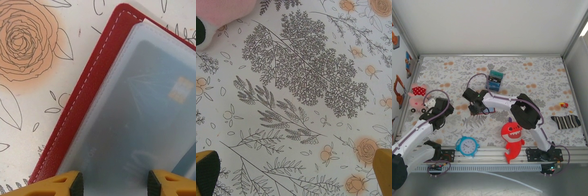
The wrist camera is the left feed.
Self-check: in my camera frame, up or down to aim at the card holder @ (87, 94)? Answer: up
If you want to line up with the card holder @ (87, 94), is it a left or a right move? Answer: left
How much reach is still needed along the approach axis to get level with the card holder @ (87, 94)? I need it in metres. A rough figure will do. Leave out the unit. Answer: 0.02
